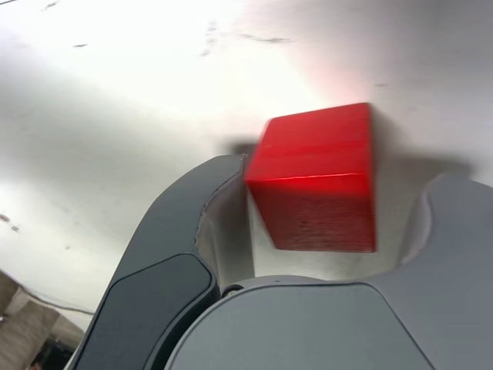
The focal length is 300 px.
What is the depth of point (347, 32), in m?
0.10
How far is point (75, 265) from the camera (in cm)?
32.9
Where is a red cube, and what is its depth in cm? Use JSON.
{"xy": [309, 179], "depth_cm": 9.4}
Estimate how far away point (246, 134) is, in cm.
13.8
